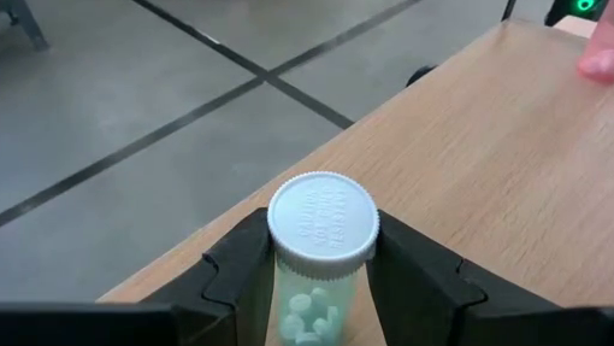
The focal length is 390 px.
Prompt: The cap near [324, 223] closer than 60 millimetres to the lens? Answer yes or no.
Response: no

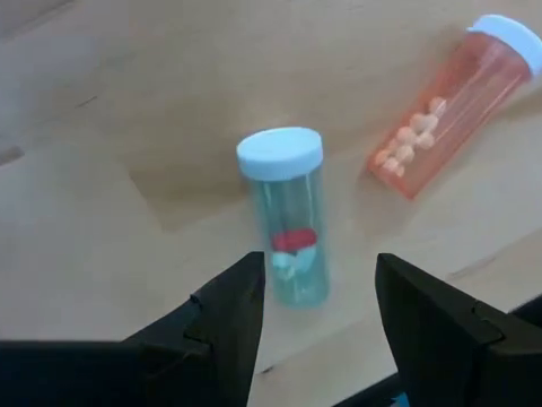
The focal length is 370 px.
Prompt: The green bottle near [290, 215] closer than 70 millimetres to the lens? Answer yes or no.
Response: no

